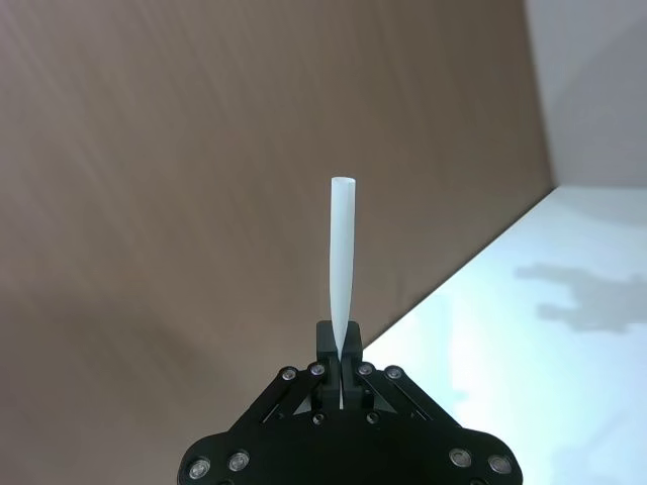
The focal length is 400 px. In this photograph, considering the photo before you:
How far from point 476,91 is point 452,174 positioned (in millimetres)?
119

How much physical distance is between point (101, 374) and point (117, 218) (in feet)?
0.55

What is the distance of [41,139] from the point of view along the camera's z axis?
351 mm

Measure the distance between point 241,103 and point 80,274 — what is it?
24.0 centimetres

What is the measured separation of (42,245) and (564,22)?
674mm

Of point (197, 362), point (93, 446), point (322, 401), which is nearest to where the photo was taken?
point (322, 401)

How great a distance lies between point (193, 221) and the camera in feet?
1.47

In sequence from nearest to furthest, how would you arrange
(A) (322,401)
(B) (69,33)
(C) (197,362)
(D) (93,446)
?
(A) (322,401)
(B) (69,33)
(D) (93,446)
(C) (197,362)

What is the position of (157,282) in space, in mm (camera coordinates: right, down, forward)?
(-191, 44, 457)

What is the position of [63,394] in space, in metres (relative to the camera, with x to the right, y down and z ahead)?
(-0.256, 0.148, 0.388)

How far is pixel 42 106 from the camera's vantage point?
349 mm

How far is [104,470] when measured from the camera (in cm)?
43.4

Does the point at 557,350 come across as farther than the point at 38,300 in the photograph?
Yes

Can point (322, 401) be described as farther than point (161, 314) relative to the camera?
No

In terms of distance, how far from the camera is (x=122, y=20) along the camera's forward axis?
36.1 centimetres

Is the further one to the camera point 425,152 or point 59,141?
point 425,152

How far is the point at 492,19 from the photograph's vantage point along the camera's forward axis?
0.54 m

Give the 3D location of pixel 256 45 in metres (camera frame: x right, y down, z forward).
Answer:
(-0.070, -0.210, 0.418)

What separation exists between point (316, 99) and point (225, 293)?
0.851ft

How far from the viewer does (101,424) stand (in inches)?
16.79

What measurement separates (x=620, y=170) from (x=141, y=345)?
2.223 feet

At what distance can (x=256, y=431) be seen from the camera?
5.04 inches

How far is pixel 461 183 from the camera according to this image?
0.60m
